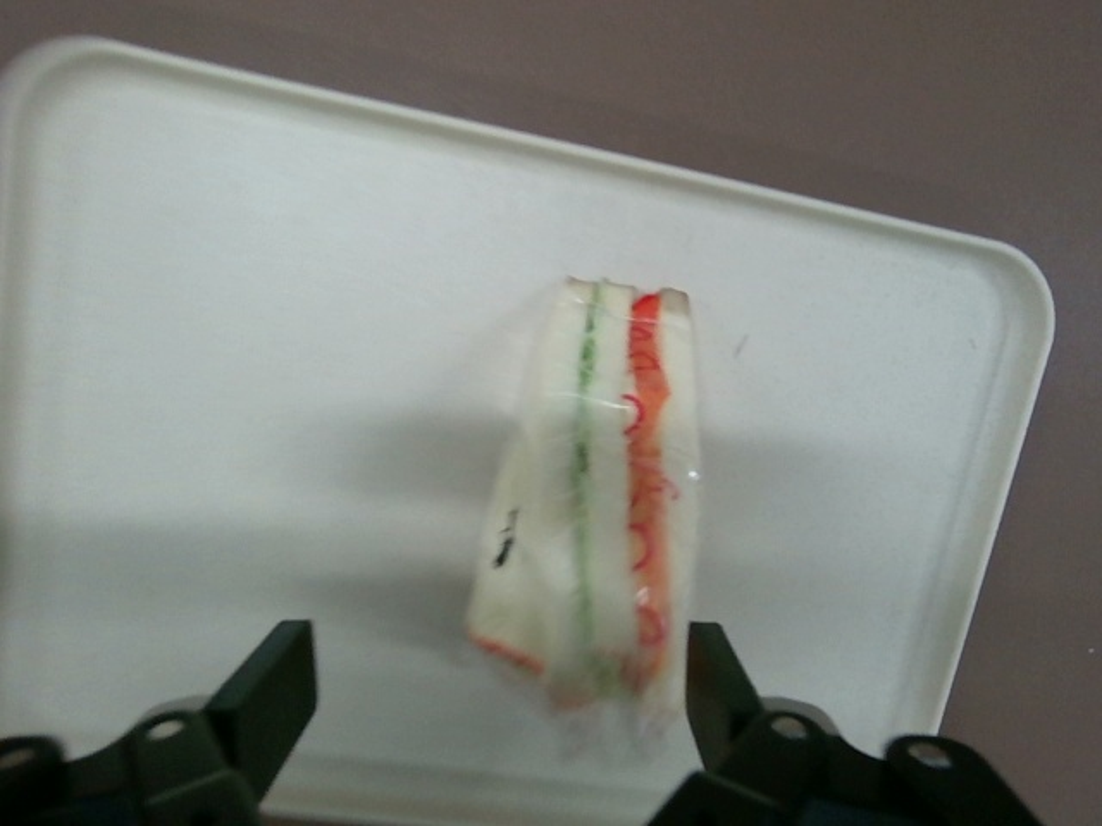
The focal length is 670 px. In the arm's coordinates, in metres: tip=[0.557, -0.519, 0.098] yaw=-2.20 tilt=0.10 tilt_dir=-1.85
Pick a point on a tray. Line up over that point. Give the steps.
Tray: pixel (278, 293)
Where the gripper would land: (502, 574)
Offset right in the image ≈ -0.076 m
Offset up in the image ≈ 0.088 m
Image right, in the arm's axes = (cos(yaw), sin(yaw)) = (cos(-2.20), sin(-2.20)) = (-0.589, -0.808)
Image up, in the arm's axes = (-sin(yaw), cos(yaw)) = (0.808, -0.589)
Move = offset right · image right + offset up · image up = -0.076 · (-0.589, -0.808) + 0.088 · (0.808, -0.589) = (0.116, 0.010) m
Target = tip + move = (0.557, -0.519) + (0.116, 0.010) = (0.673, -0.509) m
Distance to move = √(0.116² + 0.010²) = 0.116 m
Lined up already (within 0.02 m)? 0.116 ≥ 0.02, so no
